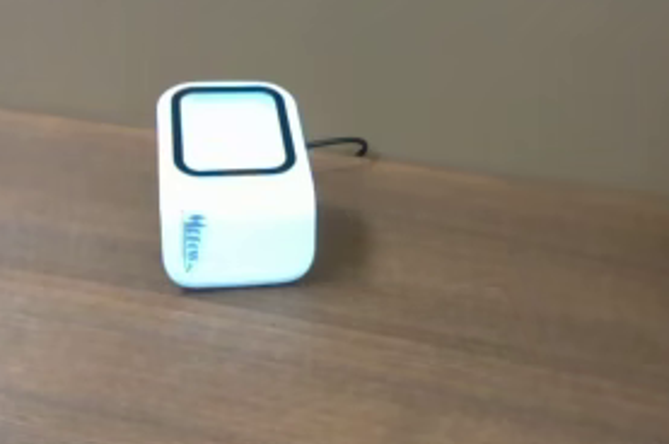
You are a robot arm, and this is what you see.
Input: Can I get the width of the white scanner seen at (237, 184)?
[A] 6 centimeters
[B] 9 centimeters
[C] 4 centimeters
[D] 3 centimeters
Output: [B] 9 centimeters
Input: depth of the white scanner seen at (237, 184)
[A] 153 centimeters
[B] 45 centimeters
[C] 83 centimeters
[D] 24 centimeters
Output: [B] 45 centimeters
